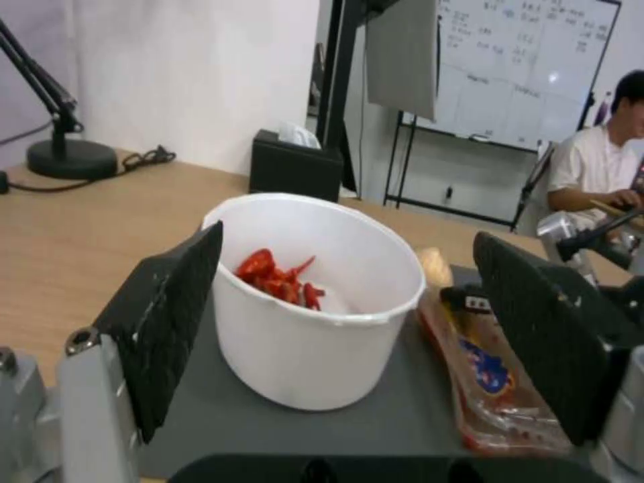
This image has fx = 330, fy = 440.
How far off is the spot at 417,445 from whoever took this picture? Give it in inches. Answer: The depth is 11.3 inches.
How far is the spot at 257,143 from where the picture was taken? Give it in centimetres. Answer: About 67.1 centimetres.
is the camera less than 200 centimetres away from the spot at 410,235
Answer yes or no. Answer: yes
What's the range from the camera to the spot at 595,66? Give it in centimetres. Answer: It's about 278.2 centimetres away.
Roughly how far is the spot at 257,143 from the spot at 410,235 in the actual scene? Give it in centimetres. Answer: Straight line: 35.7 centimetres.
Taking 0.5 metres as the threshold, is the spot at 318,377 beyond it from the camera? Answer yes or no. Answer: no
